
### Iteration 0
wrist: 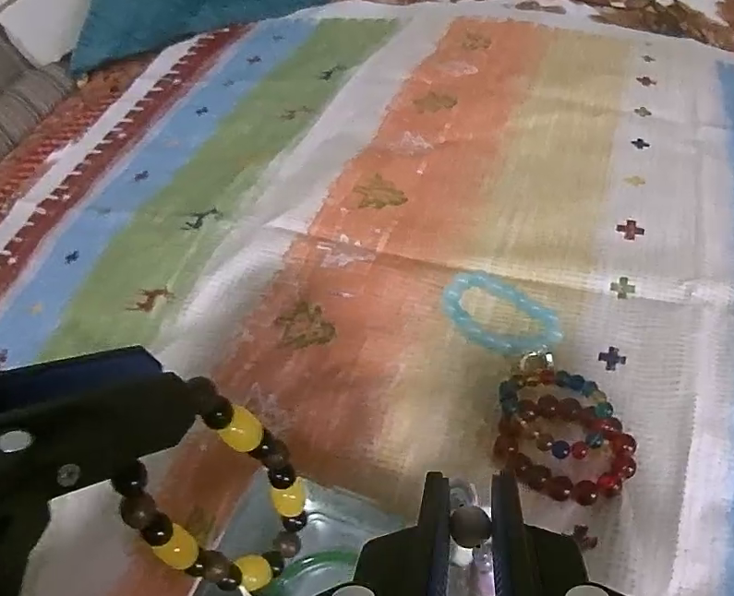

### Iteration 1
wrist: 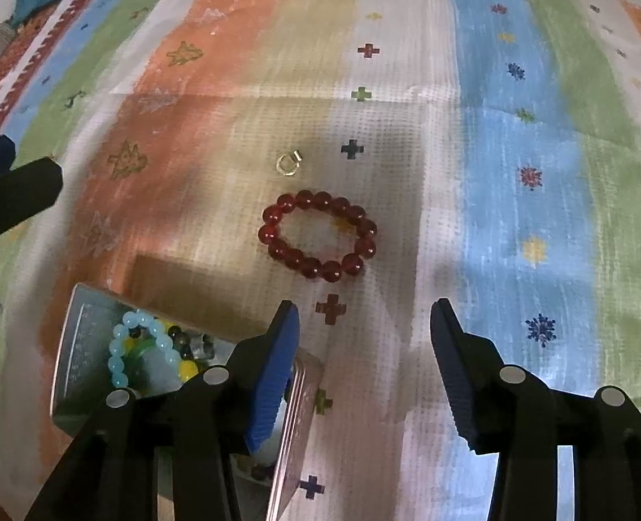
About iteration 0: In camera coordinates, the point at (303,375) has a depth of 13.2 inches.
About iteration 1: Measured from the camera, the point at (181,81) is 11.0 inches away.
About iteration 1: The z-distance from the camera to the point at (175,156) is 10.0 inches.
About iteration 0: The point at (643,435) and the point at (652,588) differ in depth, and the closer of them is the point at (652,588).
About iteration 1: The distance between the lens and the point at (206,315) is 8.6 inches.
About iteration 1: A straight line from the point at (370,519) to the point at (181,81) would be 14.8 inches long.
